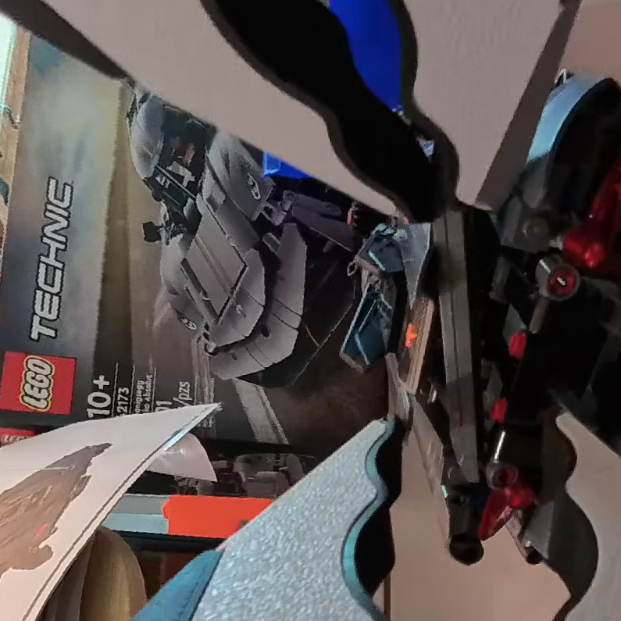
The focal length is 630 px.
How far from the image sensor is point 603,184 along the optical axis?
5.03 inches

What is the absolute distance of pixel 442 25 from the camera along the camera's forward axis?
0.087 m

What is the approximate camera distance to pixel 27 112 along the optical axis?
0.554 meters

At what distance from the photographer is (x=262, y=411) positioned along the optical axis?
0.483 metres

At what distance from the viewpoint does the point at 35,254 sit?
0.510 metres

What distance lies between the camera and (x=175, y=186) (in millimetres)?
549

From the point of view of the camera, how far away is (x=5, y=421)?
458 millimetres
